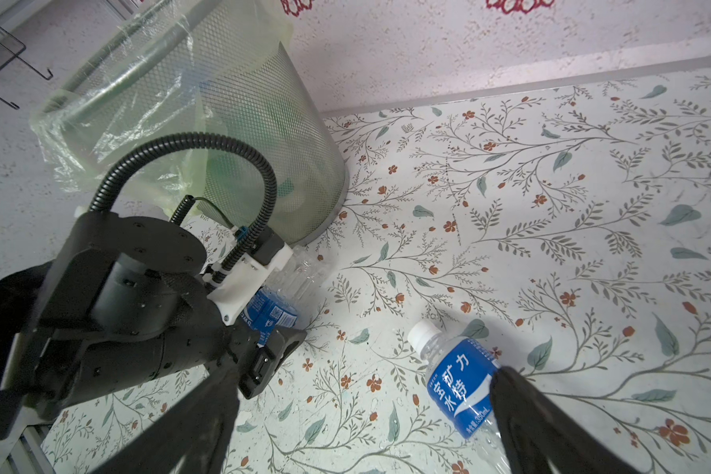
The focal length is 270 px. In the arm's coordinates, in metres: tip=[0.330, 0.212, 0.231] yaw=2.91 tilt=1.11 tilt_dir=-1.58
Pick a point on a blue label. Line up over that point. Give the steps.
Blue label: at (460, 380)
Where the gripper would land: (448, 409)
Gap right in the picture ~ 0.015 m
Gap up in the picture ~ 0.017 m
Picture right, in the arm's axes = (cos(yaw), sin(yaw)) = (cos(2.91), sin(2.91)) = (-0.973, 0.230)
Picture up, in the arm's axes = (-sin(yaw), cos(yaw)) = (-0.230, -0.973)
Move = gap right * picture right + gap up * picture up = 0.015 * (-0.973, 0.230) + 0.017 * (-0.230, -0.973) = (-0.019, -0.013) m
Target = tip + move = (0.330, 0.212) + (-0.019, -0.013) = (0.311, 0.199) m
Distance to move = sqrt((-0.019)**2 + (-0.013)**2) = 0.023 m
Already lined up (within 0.02 m)? 0.023 >= 0.02, so no
